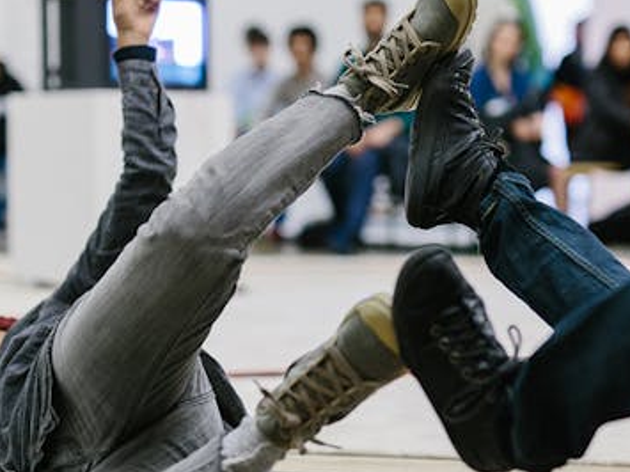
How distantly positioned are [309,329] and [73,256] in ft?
5.84

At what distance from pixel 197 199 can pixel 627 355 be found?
0.59m

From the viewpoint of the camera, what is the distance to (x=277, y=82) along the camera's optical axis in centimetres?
873

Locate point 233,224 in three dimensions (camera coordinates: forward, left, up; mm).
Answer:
(1732, 100, 14)

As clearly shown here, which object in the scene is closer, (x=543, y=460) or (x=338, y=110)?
(x=543, y=460)

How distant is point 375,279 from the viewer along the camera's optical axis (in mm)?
6080

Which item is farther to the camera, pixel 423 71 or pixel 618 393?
pixel 423 71

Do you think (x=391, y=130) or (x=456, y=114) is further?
(x=391, y=130)

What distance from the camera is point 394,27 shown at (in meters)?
2.01

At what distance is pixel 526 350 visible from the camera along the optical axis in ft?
12.7

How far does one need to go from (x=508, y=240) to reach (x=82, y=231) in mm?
4154

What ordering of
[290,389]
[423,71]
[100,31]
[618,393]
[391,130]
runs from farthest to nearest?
1. [391,130]
2. [100,31]
3. [423,71]
4. [290,389]
5. [618,393]

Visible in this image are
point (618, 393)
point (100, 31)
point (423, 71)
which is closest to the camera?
point (618, 393)

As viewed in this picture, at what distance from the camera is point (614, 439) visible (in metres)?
2.76

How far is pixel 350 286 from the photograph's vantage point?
18.9 feet

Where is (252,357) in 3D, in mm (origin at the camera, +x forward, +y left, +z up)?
(3840, 168, -331)

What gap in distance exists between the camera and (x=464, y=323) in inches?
61.1

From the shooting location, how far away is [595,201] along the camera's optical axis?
10.5 meters

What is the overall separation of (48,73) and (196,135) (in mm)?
790

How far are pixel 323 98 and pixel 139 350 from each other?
0.42 meters

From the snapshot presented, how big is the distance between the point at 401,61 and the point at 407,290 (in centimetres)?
53

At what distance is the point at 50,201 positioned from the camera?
5.96 m

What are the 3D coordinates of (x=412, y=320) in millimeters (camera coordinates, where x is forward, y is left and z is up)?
(1550, -108, -93)
